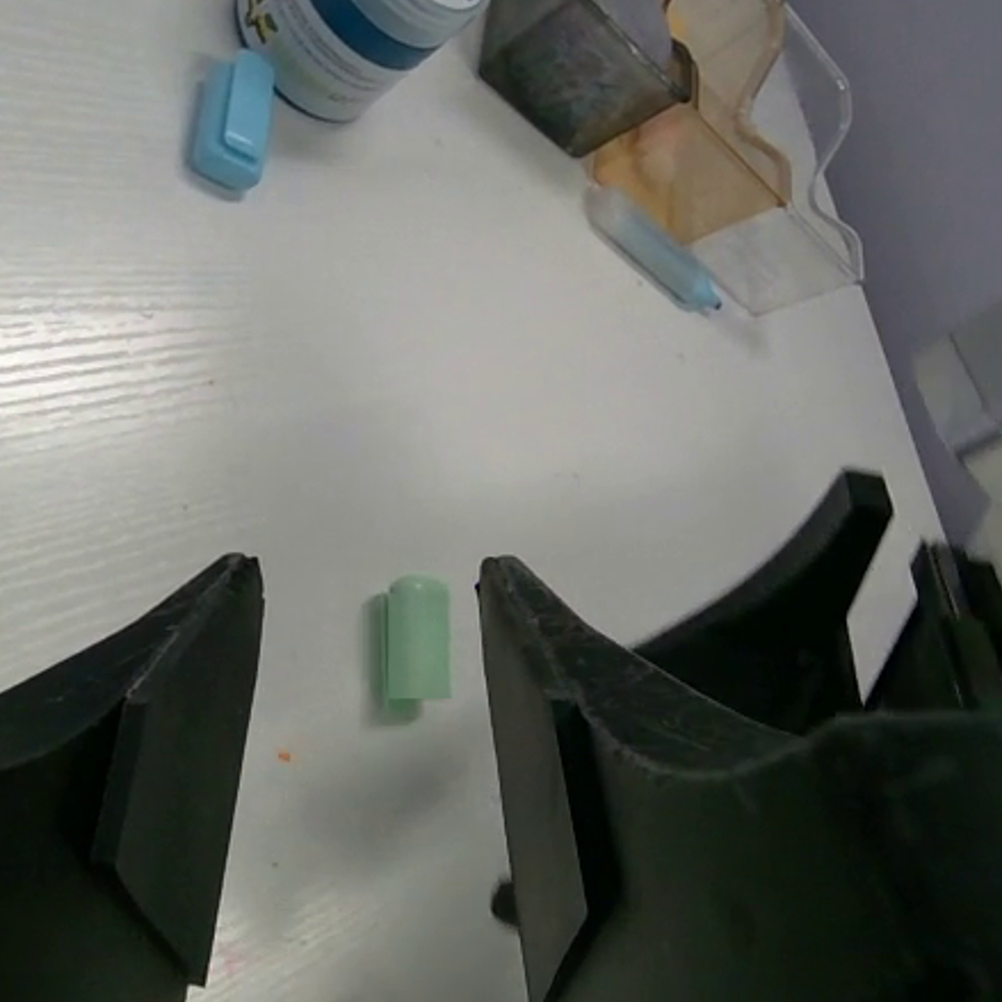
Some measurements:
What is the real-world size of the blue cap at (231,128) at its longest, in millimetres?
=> 47mm
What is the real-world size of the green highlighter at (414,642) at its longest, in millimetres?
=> 39mm
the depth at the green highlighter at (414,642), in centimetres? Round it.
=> 29cm
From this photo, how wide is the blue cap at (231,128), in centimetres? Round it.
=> 2cm
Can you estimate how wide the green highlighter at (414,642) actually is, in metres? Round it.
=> 0.02m
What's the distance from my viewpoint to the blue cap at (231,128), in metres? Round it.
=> 0.28m
